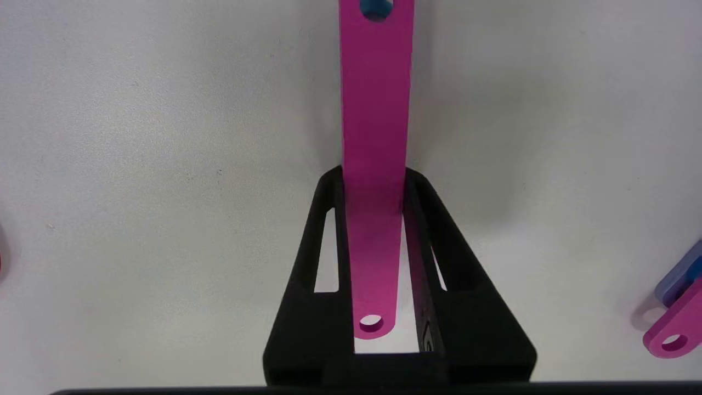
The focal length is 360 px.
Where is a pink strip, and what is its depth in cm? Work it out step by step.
Location: (376, 137)
Endpoints: (343, 169), (405, 169)
Span in pixels = 405 - 343 = 62 px
Real span ≈ 1.9 cm
Depth = focal length * real span / span in pixels = 360 * 1.9 / 62 = 11.0 cm
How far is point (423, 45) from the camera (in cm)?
10.5
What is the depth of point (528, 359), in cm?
6.4
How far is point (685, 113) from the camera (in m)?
0.11
